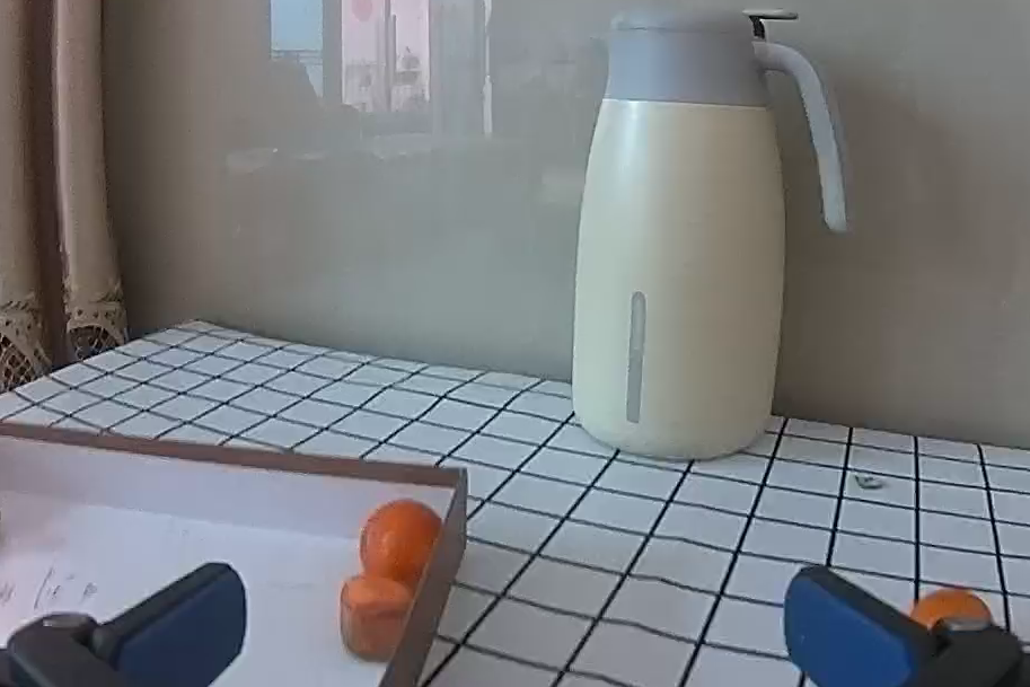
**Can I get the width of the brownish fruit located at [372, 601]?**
2.7 cm

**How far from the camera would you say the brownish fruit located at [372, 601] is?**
32.8 cm

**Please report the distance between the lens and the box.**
42.5 cm

